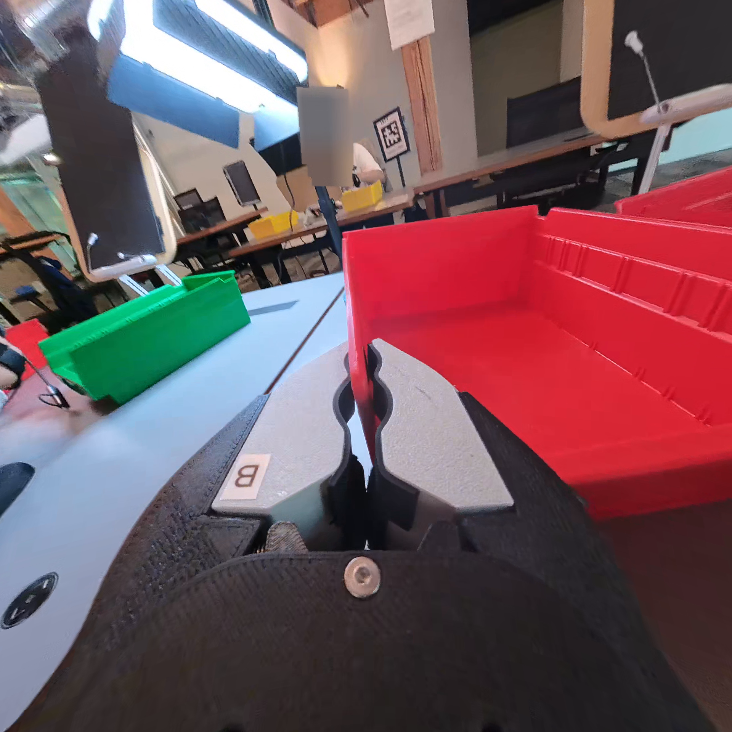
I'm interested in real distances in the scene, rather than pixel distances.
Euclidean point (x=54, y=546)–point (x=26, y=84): 575.4 cm
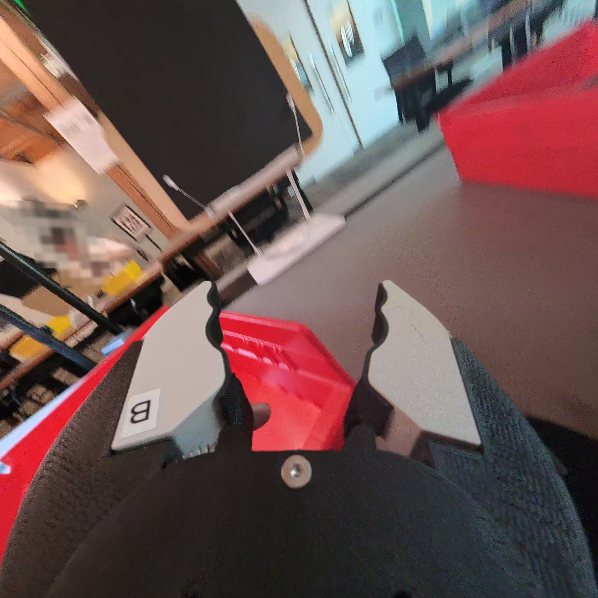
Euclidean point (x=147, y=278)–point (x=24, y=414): 209.7 cm
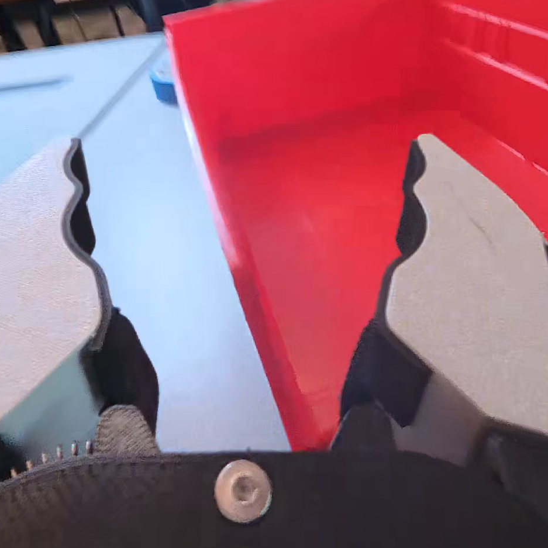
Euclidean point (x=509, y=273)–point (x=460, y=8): 30.4 cm
